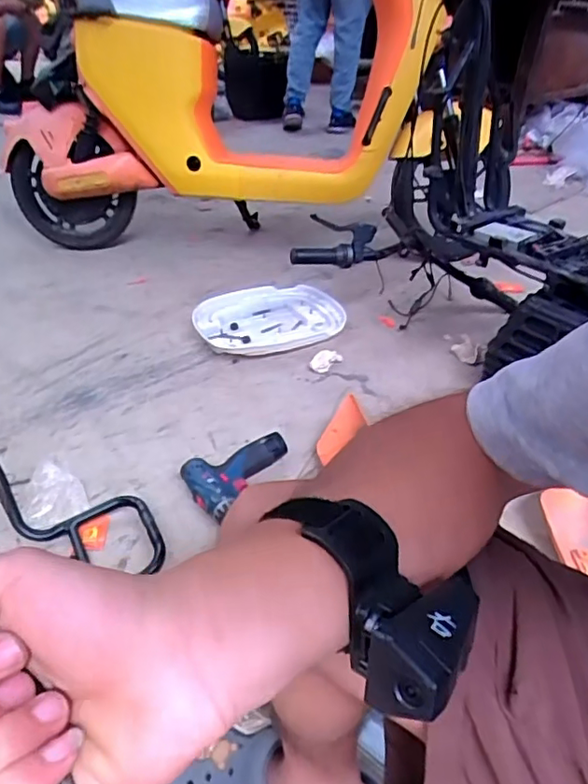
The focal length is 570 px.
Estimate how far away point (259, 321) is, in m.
1.431
